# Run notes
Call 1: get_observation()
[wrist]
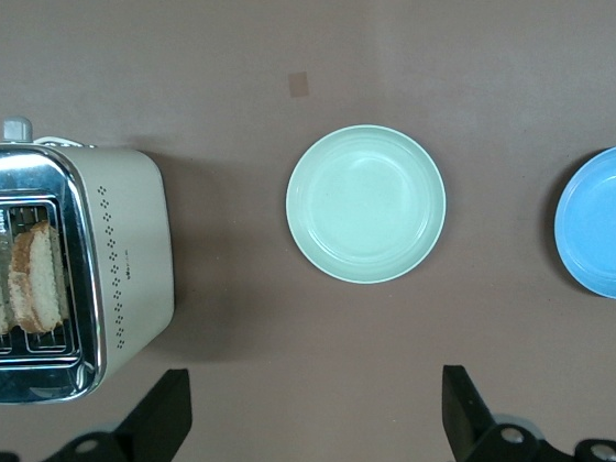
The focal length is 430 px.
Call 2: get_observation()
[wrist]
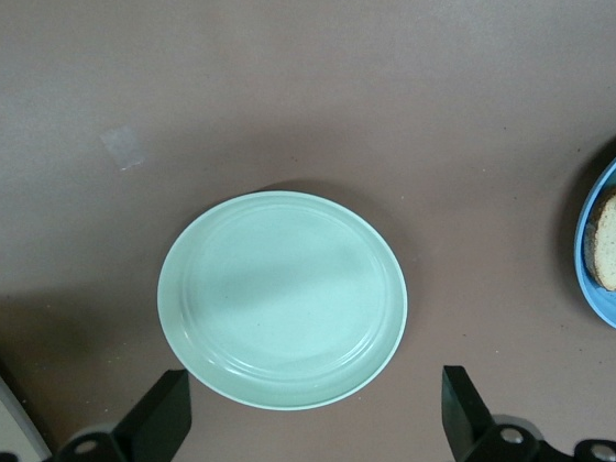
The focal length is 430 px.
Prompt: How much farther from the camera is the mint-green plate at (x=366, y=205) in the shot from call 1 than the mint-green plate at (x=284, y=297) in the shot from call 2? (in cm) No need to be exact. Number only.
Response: 19

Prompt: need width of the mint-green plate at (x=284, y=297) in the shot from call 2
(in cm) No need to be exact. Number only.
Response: 20

